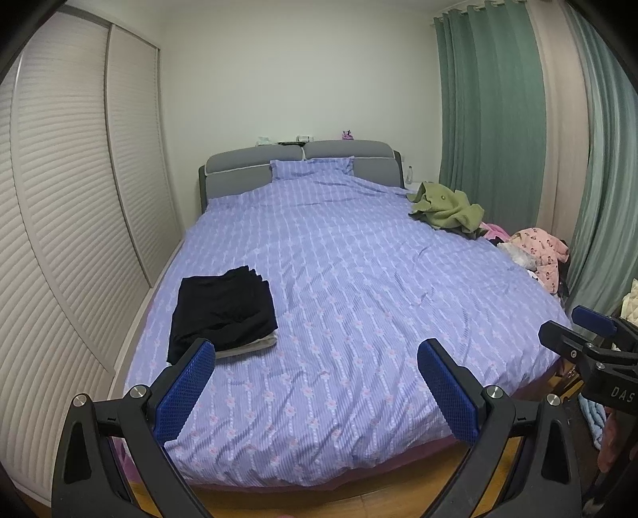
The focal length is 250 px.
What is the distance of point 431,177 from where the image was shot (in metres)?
2.508

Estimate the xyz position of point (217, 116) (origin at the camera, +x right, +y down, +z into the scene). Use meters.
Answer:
(-0.934, -1.462, 1.843)

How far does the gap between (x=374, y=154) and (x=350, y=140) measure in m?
0.264

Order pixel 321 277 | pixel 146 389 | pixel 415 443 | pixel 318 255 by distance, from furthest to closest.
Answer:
pixel 318 255 > pixel 321 277 > pixel 415 443 > pixel 146 389

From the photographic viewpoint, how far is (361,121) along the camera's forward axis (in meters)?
2.096

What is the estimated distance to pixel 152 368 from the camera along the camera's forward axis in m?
0.563

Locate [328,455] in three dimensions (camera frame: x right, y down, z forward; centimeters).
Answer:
(2.6, 41.0, 43.1)

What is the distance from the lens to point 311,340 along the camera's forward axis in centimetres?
67.5

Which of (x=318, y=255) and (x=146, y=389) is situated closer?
(x=146, y=389)

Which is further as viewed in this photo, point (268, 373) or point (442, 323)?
point (442, 323)

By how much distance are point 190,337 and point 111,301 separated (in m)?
1.071

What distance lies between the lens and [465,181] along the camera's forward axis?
1.957 m

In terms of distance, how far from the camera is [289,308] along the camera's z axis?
780 millimetres

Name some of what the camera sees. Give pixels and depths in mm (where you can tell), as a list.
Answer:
- purple pillow (311, 169): 1927 mm
- pink patterned garment (544, 253)
- bed (339, 279): 885 mm
- folded grey cloth (249, 345): 639 mm
- black pants (221, 311): 641 mm

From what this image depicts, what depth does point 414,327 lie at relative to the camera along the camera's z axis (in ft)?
2.238

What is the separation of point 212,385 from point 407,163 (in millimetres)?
2684

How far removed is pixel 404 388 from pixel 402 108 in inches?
101.53

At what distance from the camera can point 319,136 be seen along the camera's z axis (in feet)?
7.004
